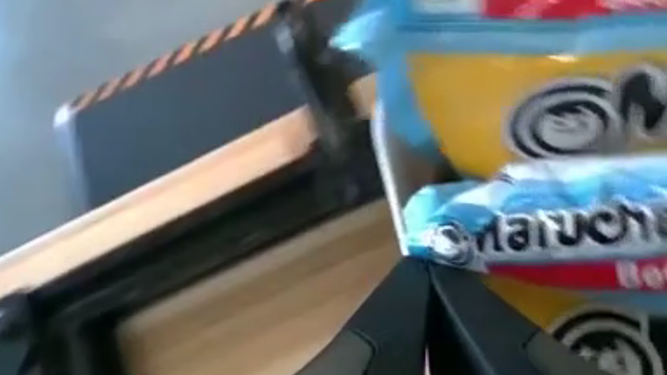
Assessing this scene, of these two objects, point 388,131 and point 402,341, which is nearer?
point 402,341

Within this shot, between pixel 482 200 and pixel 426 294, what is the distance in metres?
0.020

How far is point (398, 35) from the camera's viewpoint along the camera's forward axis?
0.110 m

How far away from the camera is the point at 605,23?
10.1 cm

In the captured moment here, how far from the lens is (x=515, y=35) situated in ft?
0.341

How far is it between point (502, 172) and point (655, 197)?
2.5 cm

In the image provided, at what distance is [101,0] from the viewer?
1.111 meters

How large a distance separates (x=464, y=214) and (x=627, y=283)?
2.9 cm

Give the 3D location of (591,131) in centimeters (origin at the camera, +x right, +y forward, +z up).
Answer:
(4.7, 9.9, 1.0)

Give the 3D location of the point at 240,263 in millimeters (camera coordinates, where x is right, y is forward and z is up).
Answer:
(-32, 199, -26)

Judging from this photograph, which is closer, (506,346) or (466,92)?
(506,346)

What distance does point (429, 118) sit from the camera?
10.8cm

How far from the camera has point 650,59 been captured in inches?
3.85

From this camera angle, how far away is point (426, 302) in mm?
84

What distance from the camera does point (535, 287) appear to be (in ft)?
0.300

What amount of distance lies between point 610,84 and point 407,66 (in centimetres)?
3.8

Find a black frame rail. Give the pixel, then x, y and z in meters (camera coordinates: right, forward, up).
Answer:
(169, 287), at (-0.057, 0.201, -0.035)

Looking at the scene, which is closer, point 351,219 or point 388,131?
point 388,131
